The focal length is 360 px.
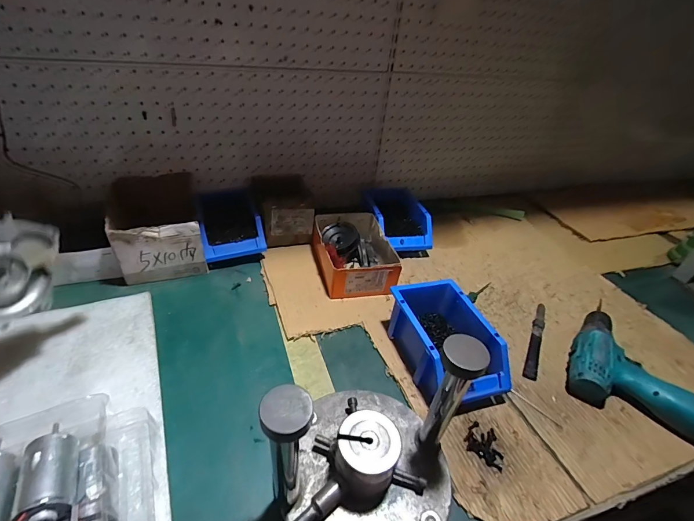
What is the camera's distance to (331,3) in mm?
631

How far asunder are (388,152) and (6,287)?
714 mm

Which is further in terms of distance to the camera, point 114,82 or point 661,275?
point 661,275

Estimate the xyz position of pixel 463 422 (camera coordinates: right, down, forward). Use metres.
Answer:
(0.155, 0.217, 0.475)

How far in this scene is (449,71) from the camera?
75.6 centimetres

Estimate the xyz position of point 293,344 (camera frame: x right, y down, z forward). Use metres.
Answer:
(-0.084, 0.133, 0.549)

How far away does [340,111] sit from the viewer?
0.748 m

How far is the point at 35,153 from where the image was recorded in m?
0.624

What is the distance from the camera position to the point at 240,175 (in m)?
0.771

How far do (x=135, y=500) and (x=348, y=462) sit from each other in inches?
8.66

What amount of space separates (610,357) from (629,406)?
0.072 metres

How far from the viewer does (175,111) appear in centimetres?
65.7

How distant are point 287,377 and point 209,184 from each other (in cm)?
46.6

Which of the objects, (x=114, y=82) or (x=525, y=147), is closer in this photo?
(x=114, y=82)

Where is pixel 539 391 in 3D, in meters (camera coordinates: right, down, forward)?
(0.280, 0.192, 0.525)

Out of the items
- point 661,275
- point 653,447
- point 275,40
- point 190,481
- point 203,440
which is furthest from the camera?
point 661,275

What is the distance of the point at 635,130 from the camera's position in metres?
0.969

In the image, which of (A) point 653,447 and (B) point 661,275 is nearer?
(A) point 653,447

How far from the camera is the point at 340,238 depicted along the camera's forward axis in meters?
0.716

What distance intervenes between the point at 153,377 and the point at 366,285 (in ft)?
1.180

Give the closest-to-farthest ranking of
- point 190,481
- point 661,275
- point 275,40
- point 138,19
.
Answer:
point 190,481 < point 138,19 < point 275,40 < point 661,275

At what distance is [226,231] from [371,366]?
38.7 centimetres

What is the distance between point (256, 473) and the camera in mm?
397
